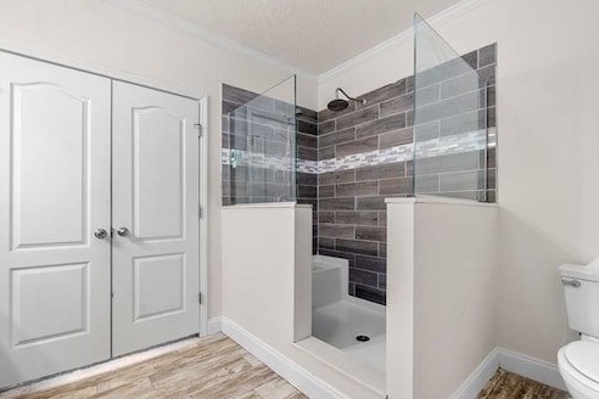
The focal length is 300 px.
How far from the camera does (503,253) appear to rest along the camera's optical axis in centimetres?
185

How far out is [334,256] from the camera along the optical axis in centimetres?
320

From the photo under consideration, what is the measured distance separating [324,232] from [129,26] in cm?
242

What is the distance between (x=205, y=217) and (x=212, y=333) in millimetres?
1003

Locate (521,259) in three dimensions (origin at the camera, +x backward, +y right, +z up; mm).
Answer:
(-1767, 1453, -394)

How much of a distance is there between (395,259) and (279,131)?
1489 mm

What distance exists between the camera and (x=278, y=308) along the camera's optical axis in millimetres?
1996

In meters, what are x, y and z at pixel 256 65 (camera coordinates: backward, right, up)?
(-2.98, -0.38, 1.28)

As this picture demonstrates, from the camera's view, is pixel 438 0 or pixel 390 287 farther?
pixel 438 0

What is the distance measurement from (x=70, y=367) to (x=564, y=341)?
3.13 meters

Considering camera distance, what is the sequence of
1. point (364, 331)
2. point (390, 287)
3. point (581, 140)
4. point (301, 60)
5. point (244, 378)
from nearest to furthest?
point (390, 287), point (581, 140), point (244, 378), point (364, 331), point (301, 60)

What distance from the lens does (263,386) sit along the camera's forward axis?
6.04 ft

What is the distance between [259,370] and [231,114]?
6.88 ft

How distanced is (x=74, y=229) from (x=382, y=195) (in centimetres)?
234

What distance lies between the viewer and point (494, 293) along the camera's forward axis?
1.86 m

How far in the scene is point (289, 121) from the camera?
90.3 inches

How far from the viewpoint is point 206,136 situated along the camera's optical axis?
8.73 feet

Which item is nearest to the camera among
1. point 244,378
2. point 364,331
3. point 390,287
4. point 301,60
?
point 390,287

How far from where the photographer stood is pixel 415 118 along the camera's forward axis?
137cm

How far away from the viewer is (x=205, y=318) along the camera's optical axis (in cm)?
260

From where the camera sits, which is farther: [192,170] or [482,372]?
[192,170]

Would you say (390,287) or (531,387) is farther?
(531,387)

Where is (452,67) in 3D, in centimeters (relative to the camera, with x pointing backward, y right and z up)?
(-173, 93, 79)
